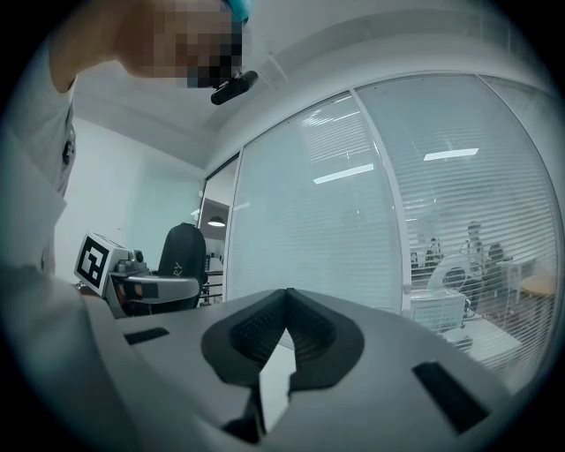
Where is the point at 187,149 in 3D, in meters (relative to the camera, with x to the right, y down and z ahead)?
(-1.517, -1.165, 1.667)

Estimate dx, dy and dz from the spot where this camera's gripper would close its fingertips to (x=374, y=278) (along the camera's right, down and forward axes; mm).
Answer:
(357, 159, 328)

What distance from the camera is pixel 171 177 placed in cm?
143.1

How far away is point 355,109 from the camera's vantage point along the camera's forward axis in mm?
609

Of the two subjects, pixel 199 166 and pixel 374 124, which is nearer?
pixel 374 124

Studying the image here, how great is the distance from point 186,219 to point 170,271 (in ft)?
5.858

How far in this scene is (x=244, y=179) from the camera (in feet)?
3.578

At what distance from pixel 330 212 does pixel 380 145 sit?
1.383 feet

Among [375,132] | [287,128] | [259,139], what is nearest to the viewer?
[375,132]

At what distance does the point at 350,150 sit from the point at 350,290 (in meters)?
0.668

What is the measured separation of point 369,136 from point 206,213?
216.2 centimetres

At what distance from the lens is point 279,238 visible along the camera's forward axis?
74.5 cm

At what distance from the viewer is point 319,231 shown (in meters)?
0.615

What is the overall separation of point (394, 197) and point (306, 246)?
0.448 m

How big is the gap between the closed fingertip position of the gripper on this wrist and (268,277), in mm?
681

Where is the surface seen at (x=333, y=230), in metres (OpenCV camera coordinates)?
(0.221, 0.033, 0.576)

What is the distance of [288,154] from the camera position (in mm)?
854

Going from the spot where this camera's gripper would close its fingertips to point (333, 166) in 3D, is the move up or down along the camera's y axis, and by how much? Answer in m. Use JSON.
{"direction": "up", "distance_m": 0.351}

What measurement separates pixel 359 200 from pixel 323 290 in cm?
42.4

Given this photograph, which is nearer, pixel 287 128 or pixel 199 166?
pixel 287 128

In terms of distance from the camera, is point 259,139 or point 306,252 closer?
point 306,252

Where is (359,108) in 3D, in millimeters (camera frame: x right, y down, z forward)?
(461, -704, 593)

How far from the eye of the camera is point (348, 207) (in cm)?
55.9

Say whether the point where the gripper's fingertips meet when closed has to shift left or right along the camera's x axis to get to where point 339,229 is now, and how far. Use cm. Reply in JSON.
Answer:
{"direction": "right", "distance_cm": 25.1}

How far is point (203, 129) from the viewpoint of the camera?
1922 mm

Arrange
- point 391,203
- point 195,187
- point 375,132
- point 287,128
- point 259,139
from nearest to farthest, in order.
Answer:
1. point 391,203
2. point 375,132
3. point 287,128
4. point 259,139
5. point 195,187

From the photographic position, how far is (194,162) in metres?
1.738
